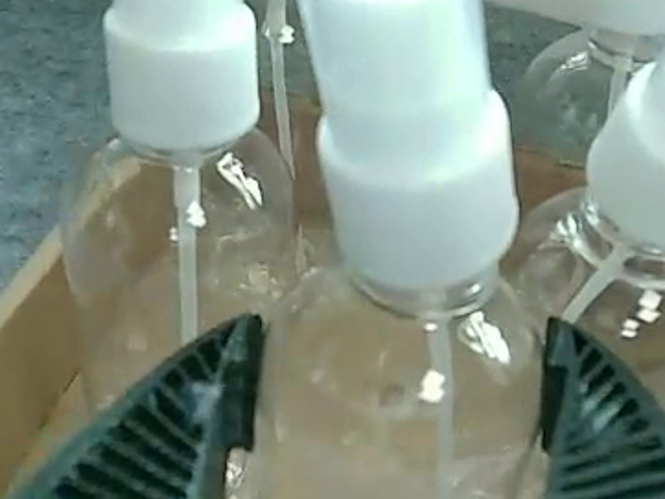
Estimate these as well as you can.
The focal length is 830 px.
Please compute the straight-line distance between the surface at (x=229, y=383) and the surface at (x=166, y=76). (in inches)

1.8 in

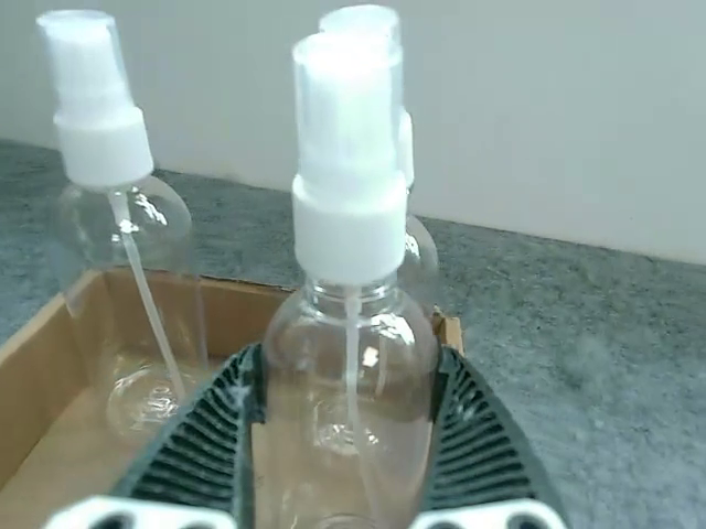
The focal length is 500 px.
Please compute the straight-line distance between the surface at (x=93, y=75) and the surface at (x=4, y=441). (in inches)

4.8 in

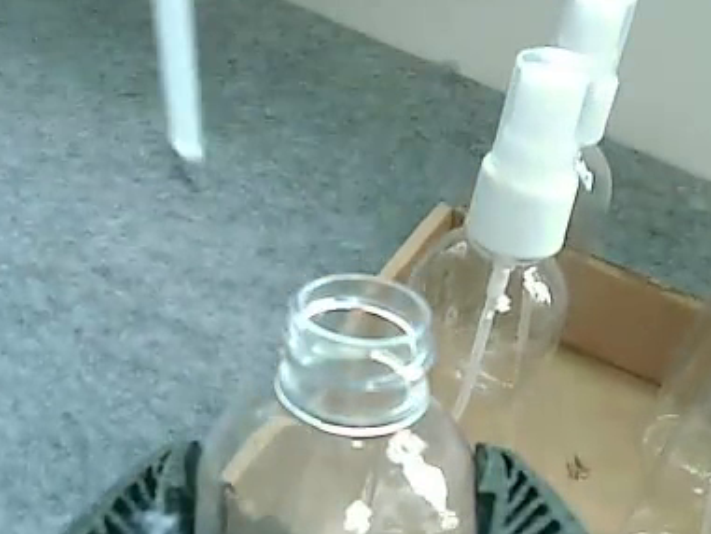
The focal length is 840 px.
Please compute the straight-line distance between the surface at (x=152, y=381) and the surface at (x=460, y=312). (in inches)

4.9 in

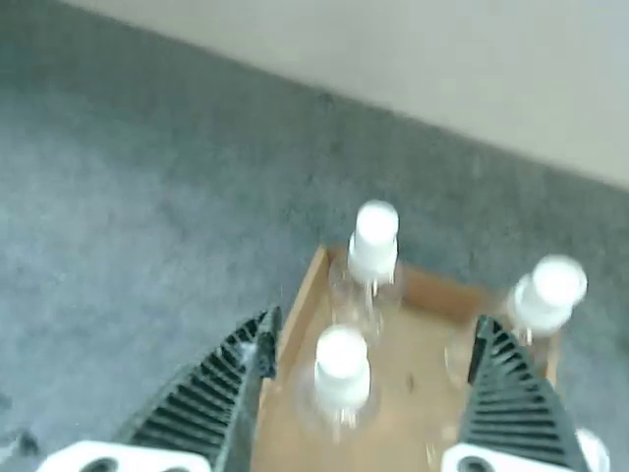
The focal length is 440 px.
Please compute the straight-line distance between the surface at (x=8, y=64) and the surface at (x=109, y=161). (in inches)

7.4 in

